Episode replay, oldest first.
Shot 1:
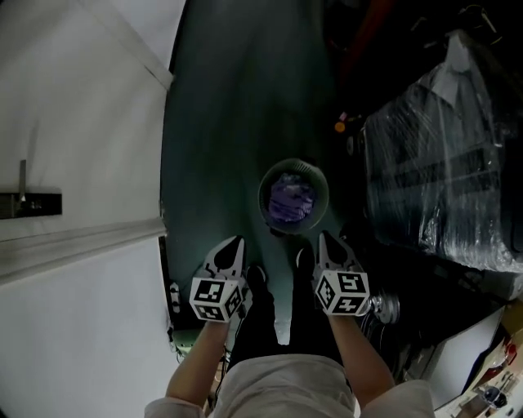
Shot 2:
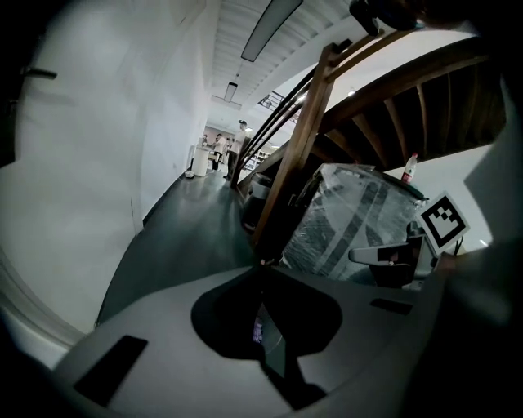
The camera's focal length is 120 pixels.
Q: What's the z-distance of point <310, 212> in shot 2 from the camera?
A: approx. 0.73 m
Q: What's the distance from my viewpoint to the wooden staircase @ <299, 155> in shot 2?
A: approx. 0.97 m
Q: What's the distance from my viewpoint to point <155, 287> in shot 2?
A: approx. 0.58 m
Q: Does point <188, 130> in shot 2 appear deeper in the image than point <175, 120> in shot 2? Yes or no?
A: yes
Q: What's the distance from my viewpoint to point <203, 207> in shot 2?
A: approx. 1.73 m
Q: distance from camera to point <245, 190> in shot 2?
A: approx. 2.40 m
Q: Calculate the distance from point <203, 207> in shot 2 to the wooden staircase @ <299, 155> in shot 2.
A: approx. 1.45 m
